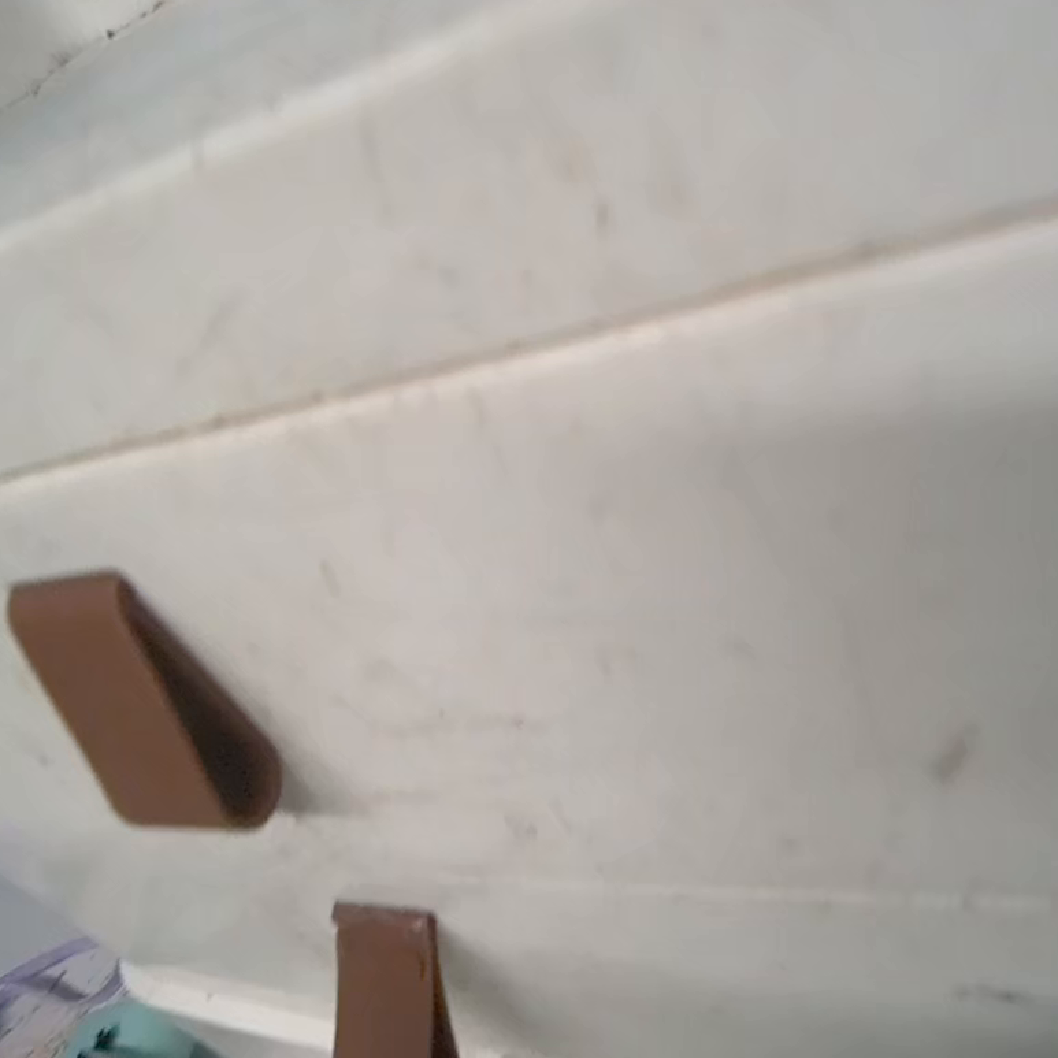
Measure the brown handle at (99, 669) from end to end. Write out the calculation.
Actual size: about 3.7 cm
Endpoints: (24, 584), (237, 828)
Apparent size = sqrt((237 - 24)^2 + (828 - 584)^2) = 324 px
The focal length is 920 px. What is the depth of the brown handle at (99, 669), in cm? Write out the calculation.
Distance from the camera = focal length * actual size / apparent size = 920 * 3.7 / 324 = 10.5 cm
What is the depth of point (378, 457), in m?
0.080
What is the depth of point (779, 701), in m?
0.087
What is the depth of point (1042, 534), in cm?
6.5
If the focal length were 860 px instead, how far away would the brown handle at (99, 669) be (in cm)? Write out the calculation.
Distance from the camera = focal length * actual size / apparent size = 860 * 3.7 / 324 = 9.8 cm
